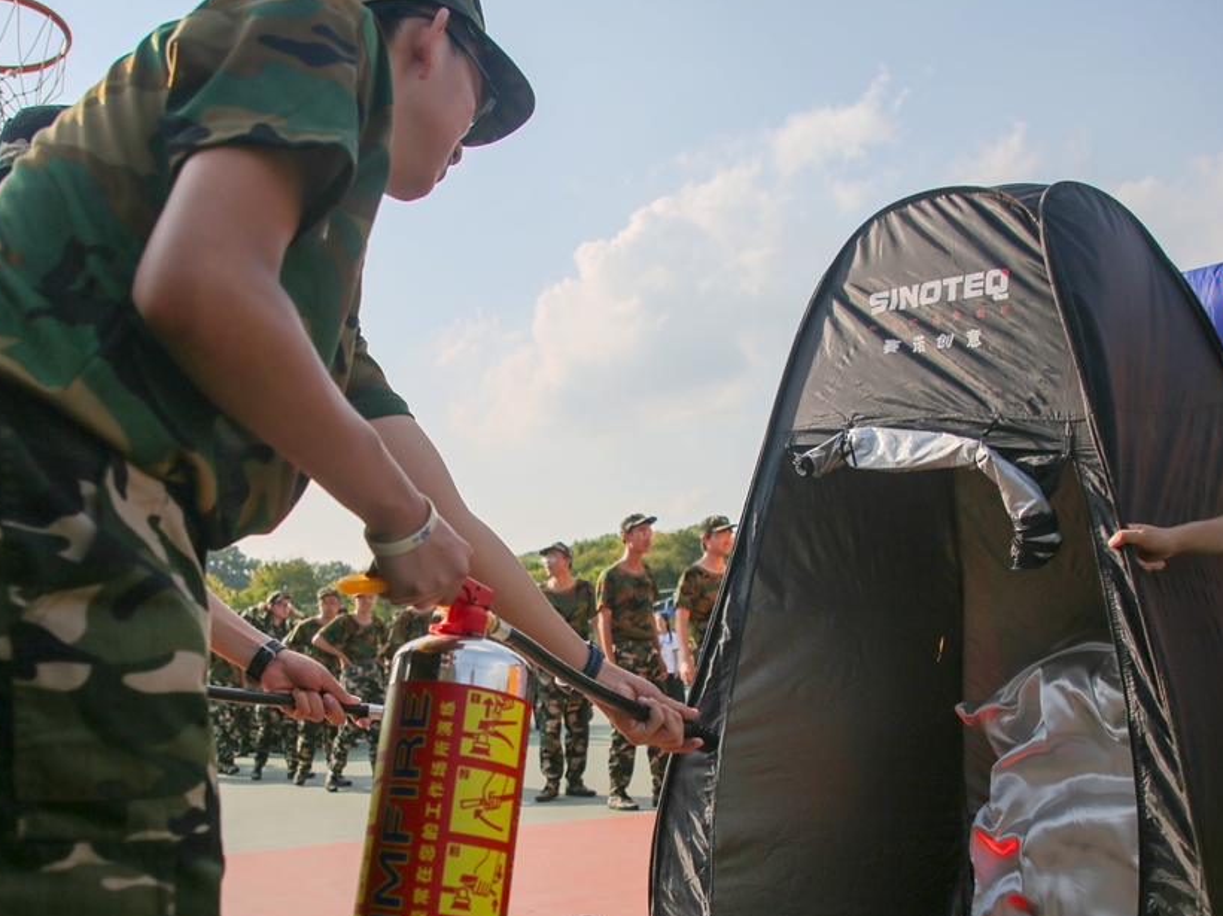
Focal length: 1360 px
more distant of the black hose at 580,678 / the camouflage shirt at 112,209:
black hose
the black hose at 580,678 width across (meters):
0.02
the camouflage shirt at 112,209 ↔ the black hose at 580,678 distance (meters):
0.72
